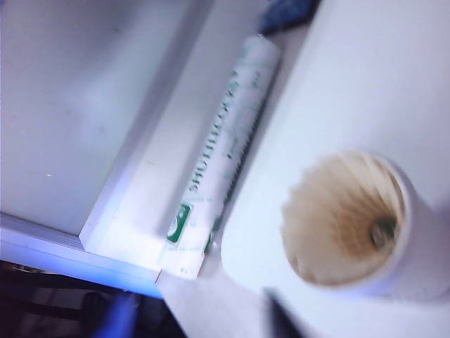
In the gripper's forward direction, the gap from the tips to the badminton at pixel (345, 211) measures 3.4 in.
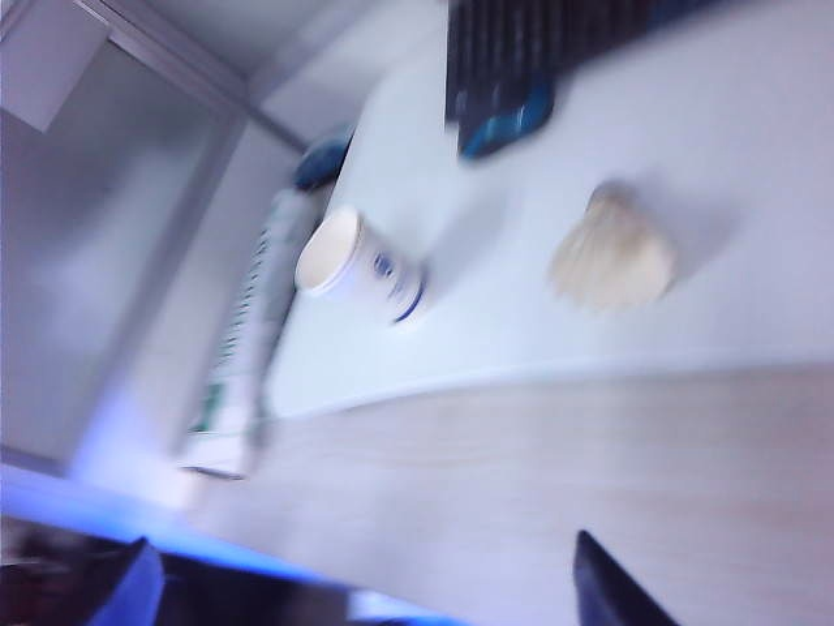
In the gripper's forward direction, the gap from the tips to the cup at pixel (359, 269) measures 12.5 in.
